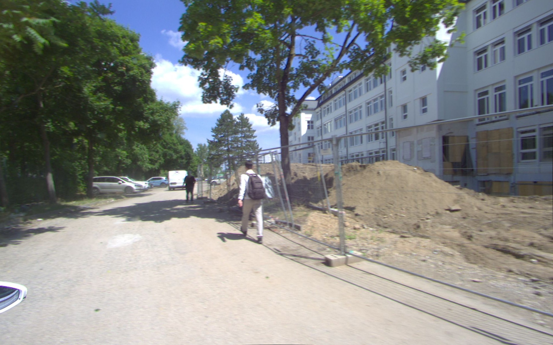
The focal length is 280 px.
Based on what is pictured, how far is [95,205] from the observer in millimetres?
14082

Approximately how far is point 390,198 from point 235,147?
61.4m

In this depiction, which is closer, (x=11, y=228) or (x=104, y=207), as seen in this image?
(x=11, y=228)

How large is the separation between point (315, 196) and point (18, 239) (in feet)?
31.7

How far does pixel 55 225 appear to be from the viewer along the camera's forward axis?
333 inches

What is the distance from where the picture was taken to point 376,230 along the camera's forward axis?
7.08 meters

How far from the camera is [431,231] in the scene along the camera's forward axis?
7073 millimetres

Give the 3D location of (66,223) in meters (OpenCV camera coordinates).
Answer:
(-6.44, 1.35, 8.67)

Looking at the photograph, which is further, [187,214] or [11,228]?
[187,214]

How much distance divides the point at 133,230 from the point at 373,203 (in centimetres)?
765

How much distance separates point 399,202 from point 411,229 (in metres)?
2.62

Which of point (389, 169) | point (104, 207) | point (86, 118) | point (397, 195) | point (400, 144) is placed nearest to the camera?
point (397, 195)

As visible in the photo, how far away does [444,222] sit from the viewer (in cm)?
837

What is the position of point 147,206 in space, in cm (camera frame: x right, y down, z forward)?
(-599, 129, 1314)

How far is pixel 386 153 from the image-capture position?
4183cm

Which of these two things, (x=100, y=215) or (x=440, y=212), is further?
(x=100, y=215)

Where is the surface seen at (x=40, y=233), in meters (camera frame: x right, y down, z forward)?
(-6.06, 1.37, 7.26)

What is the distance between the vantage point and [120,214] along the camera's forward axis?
1060 centimetres

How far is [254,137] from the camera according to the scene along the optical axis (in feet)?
235

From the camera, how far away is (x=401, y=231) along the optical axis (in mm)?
6590

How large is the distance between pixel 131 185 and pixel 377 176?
22.4 metres

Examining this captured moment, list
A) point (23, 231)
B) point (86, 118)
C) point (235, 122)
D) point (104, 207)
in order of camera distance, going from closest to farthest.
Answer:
point (23, 231), point (104, 207), point (86, 118), point (235, 122)

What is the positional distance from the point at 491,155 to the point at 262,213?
92.9 feet
